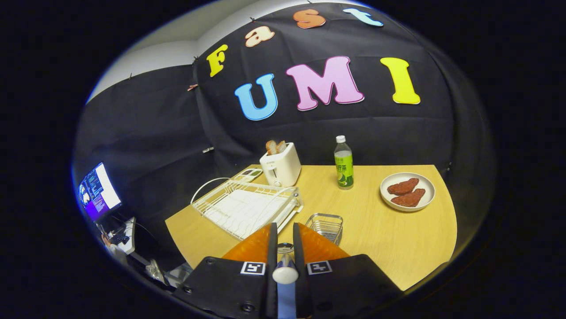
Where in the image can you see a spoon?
(285, 268)

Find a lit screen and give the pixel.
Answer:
(97, 191)

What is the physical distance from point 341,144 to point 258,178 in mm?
502

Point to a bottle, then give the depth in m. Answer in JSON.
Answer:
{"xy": [343, 163], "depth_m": 0.436}

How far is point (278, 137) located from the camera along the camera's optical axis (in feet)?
2.740

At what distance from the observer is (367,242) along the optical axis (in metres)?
0.256

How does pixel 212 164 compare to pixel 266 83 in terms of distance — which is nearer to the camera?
pixel 266 83

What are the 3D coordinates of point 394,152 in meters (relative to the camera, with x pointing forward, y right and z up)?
(0.565, 0.529, 0.074)

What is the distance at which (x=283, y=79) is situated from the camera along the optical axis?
64.3 centimetres

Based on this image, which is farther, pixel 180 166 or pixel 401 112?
pixel 180 166

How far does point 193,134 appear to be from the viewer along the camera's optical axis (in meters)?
0.969

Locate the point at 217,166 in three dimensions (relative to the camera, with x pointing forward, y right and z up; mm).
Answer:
(1151, -599, -10)

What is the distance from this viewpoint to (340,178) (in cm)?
47.2

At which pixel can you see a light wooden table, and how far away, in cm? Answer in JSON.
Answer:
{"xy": [389, 239], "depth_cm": 22.9}

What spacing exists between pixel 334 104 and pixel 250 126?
54.5cm

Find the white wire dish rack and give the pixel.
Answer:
[246, 205]

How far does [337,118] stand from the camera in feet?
2.072

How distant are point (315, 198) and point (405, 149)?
20.92 inches

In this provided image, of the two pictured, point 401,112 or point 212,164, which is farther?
point 212,164

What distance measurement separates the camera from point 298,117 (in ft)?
2.355

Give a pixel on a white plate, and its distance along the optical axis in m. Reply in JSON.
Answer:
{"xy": [407, 191], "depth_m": 0.325}

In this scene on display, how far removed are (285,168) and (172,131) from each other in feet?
3.164

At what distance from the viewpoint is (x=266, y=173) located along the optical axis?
0.588 meters
